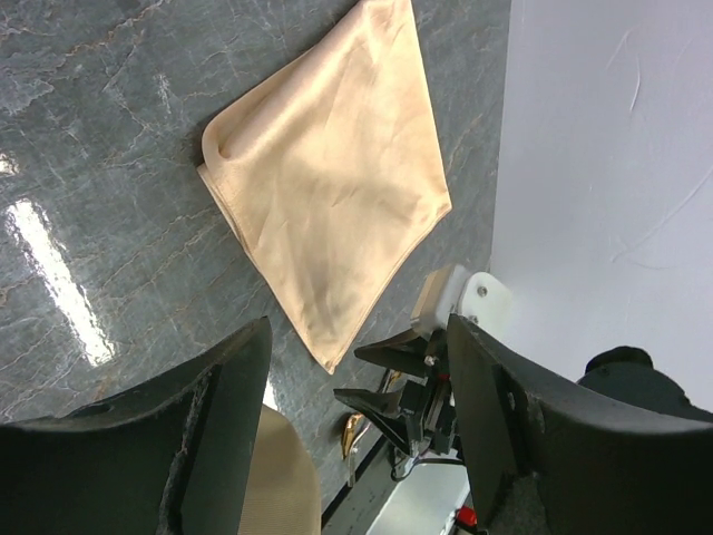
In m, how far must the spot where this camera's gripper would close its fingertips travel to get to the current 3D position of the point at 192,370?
0.066

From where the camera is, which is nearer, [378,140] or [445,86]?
[378,140]

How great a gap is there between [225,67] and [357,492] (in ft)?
1.611

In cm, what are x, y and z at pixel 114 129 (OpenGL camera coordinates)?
(-11.8, 6.6, -20.5)

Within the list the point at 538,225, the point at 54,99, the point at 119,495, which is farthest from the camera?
the point at 538,225

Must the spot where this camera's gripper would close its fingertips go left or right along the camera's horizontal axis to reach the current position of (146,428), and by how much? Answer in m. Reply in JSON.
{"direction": "left", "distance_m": 0.031}

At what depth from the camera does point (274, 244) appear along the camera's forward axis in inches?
12.14

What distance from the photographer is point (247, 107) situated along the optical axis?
0.873 ft

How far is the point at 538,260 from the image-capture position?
2.495 feet

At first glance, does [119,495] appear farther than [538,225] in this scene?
No

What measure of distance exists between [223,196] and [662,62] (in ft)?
1.898

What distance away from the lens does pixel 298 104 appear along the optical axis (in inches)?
11.73

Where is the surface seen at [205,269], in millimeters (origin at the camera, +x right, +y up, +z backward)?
(-98, 0, -270)

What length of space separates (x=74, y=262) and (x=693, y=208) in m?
0.720

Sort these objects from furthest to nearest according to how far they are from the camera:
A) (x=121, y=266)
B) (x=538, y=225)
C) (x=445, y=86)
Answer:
(x=538, y=225) → (x=445, y=86) → (x=121, y=266)

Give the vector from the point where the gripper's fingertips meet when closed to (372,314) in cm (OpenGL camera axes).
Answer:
(1.2, -3.0, -31.4)

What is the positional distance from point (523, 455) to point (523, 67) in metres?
0.658

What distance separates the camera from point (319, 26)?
298 millimetres

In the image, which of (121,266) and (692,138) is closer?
(121,266)

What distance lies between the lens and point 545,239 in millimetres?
733

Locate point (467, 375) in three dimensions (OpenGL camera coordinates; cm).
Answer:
(3.0, -3.0, -12.4)

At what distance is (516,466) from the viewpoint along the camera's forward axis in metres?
0.084

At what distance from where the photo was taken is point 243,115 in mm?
265

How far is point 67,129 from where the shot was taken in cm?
18.9

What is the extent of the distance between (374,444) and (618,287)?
476 mm

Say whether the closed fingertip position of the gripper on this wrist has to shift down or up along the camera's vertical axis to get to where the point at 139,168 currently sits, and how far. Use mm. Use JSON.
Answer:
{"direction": "up", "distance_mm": 69}

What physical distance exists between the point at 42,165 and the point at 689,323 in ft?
2.721
